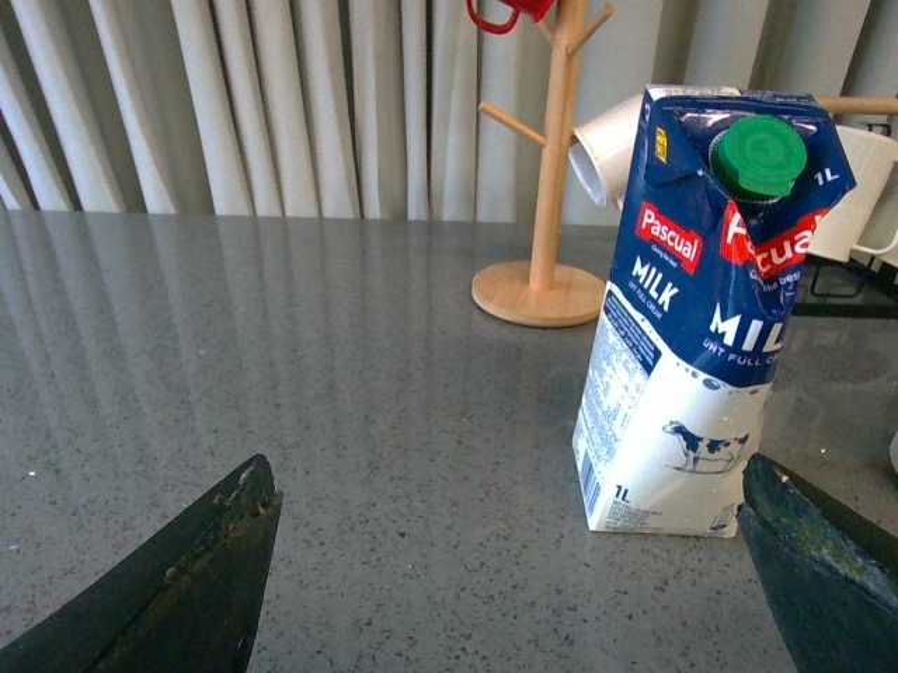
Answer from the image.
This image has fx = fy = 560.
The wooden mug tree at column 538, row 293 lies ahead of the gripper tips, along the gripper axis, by 14.9 inches.
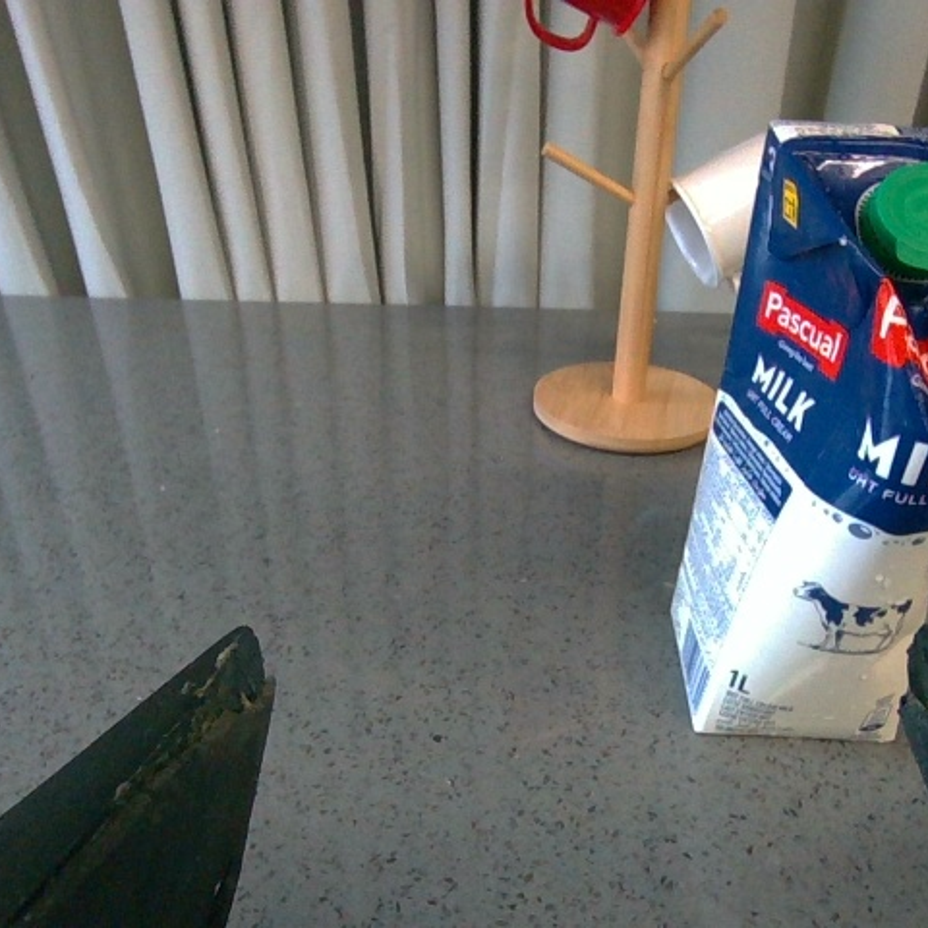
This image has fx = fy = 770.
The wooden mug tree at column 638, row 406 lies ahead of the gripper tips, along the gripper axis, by 14.9 inches.
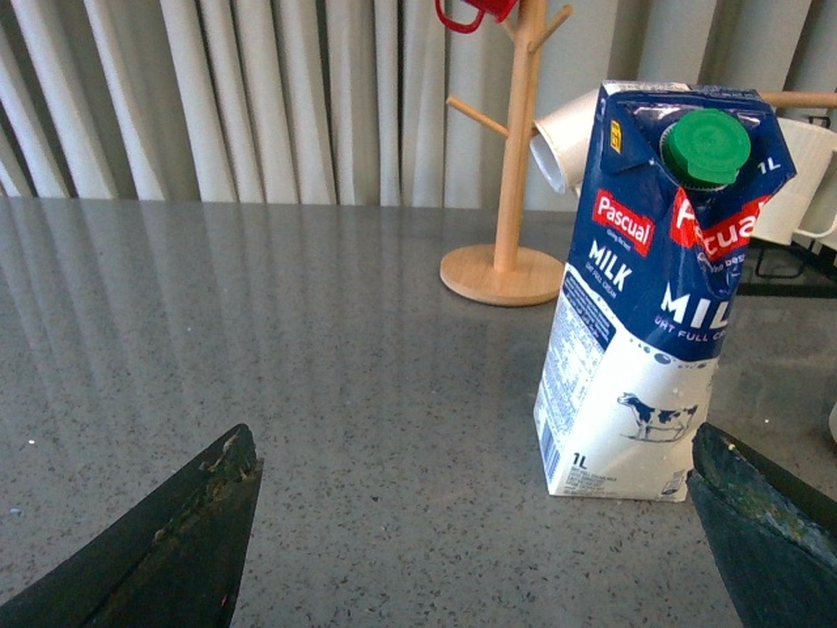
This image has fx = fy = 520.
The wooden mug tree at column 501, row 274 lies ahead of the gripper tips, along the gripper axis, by 14.9 inches.
